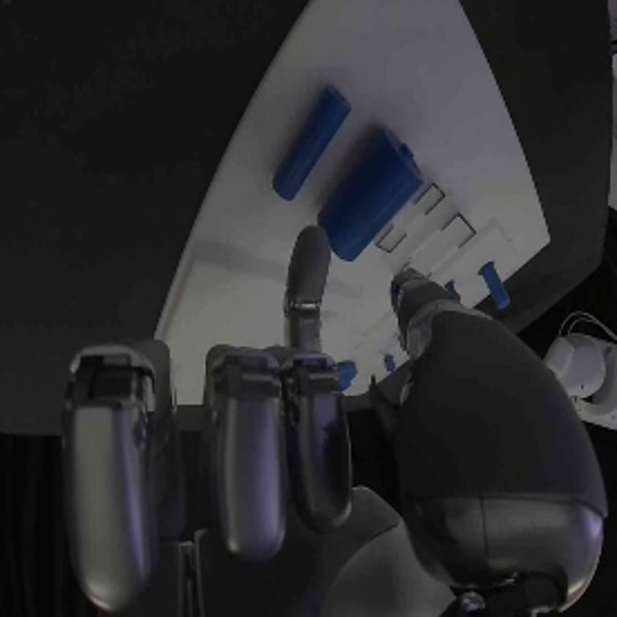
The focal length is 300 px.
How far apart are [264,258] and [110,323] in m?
0.126

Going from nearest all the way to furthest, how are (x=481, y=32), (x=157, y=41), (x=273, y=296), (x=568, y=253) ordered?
(x=157, y=41)
(x=481, y=32)
(x=273, y=296)
(x=568, y=253)

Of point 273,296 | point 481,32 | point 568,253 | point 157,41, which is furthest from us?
point 568,253

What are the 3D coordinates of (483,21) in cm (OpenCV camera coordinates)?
(8.8, -12.4, 11.5)

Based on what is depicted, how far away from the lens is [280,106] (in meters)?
0.132

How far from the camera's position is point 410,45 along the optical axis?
0.398 ft

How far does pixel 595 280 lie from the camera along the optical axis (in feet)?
3.100

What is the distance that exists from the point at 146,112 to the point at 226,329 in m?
0.141

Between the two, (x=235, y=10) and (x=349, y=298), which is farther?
(x=349, y=298)

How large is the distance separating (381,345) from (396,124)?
0.846 feet

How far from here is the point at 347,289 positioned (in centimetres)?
25.9

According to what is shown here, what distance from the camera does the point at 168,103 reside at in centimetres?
11.8

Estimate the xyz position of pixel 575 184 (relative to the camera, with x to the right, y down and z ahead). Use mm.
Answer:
(297, -117, 244)

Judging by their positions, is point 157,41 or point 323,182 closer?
point 157,41

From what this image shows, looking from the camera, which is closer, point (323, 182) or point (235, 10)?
point (235, 10)

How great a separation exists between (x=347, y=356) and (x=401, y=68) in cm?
28.3

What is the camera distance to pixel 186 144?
13.5cm

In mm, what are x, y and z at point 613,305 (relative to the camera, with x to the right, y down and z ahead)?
(1310, -20, 877)

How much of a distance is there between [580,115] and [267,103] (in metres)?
0.261

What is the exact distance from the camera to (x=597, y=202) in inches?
11.40

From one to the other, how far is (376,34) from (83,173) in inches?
5.90

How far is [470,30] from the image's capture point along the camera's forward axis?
0.118 metres

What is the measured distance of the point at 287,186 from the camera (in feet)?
0.497
